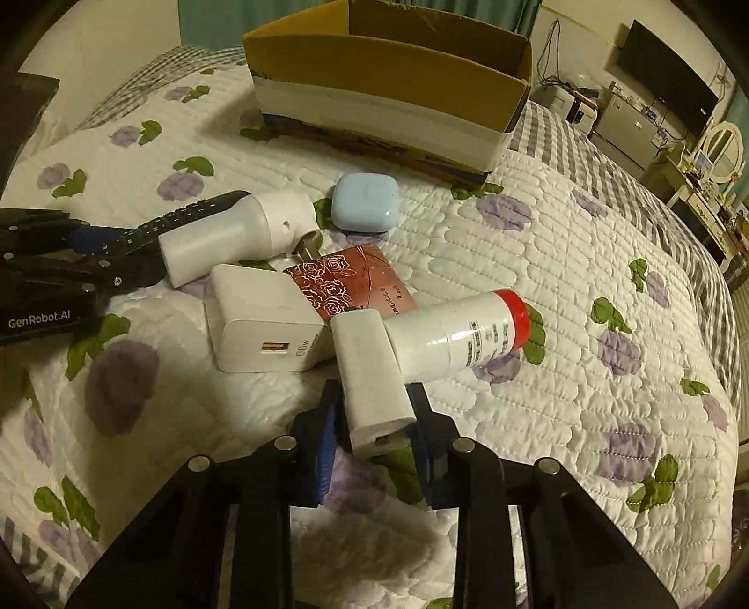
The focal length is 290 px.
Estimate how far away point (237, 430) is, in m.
0.098
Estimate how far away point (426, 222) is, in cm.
20.2
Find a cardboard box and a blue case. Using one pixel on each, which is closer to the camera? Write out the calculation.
Cardboard box: at (427, 89), depth ≈ 14.0 cm
Blue case: at (365, 199), depth ≈ 19.0 cm
Comparison: 14.0 < 19.0
Closer to the camera: cardboard box
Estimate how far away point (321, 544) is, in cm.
7.7
